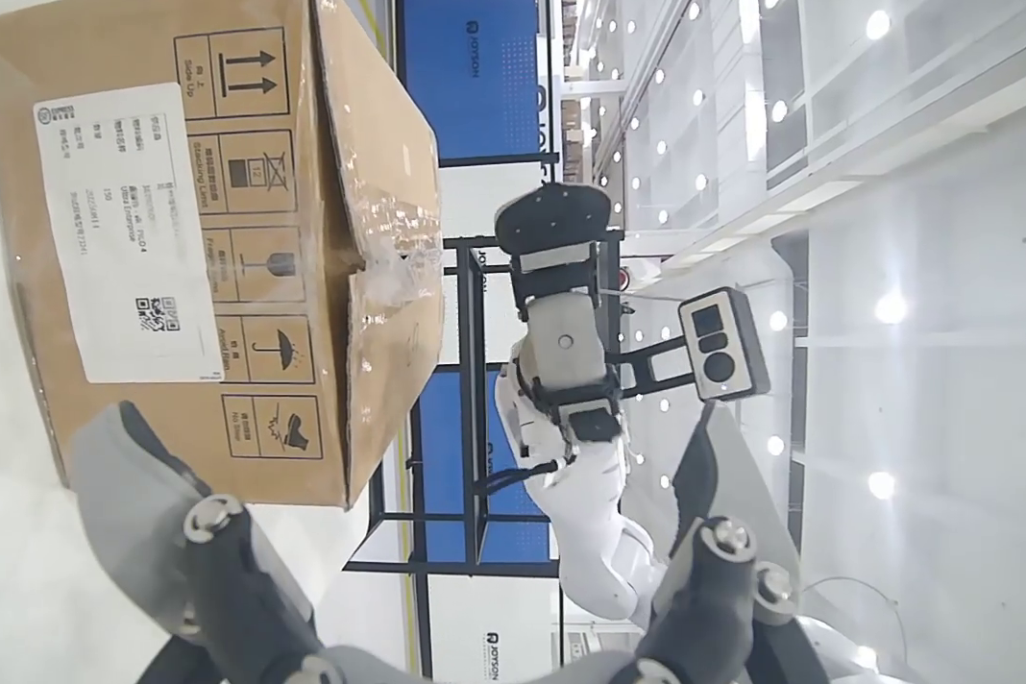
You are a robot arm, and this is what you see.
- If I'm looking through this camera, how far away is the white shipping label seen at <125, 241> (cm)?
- 19.8 centimeters.
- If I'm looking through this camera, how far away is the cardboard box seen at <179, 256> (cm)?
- 19.8 centimeters.
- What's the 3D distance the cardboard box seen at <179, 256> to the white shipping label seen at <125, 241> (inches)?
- 1.0 inches.
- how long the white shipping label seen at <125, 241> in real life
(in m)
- 0.127 meters.
